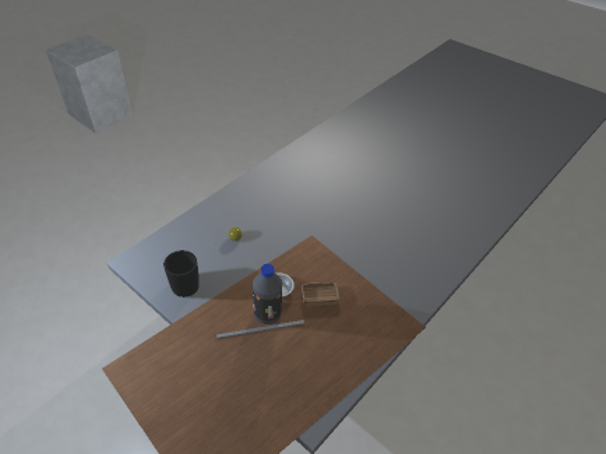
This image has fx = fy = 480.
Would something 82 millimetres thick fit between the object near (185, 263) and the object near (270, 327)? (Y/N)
Y.

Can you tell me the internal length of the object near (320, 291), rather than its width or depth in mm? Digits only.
87

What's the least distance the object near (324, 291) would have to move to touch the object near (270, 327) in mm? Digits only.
46

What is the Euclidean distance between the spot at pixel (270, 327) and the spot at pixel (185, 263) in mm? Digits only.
282

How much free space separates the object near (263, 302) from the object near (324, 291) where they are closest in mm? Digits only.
62

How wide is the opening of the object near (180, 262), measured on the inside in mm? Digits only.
75

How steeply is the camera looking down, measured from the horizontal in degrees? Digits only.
45

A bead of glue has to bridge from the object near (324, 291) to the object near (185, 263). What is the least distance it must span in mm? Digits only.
267

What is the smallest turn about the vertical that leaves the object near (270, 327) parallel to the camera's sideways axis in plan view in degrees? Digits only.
14

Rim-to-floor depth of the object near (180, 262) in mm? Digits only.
91

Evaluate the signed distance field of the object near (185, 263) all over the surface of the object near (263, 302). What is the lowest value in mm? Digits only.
157

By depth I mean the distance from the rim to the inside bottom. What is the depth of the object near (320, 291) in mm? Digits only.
17

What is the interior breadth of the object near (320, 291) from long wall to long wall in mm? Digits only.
56

